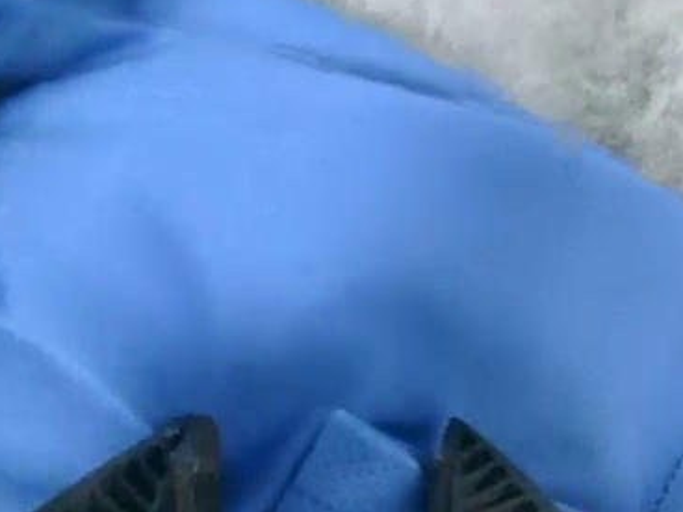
A string stretched from pixel (86,412) to the blue shirt at (275,230) would measure 1.6 inches.
Measured from the camera, the blue shirt at (275,230) is 5.1 inches away.
Pixel (657,396) is at a depth of 5.7 inches.
Pixel (128,297) and pixel (635,511) differ in depth, and the closer of them is pixel (128,297).
The direct distance between pixel (25,386) and pixel (128,297) works out to 0.8 inches.
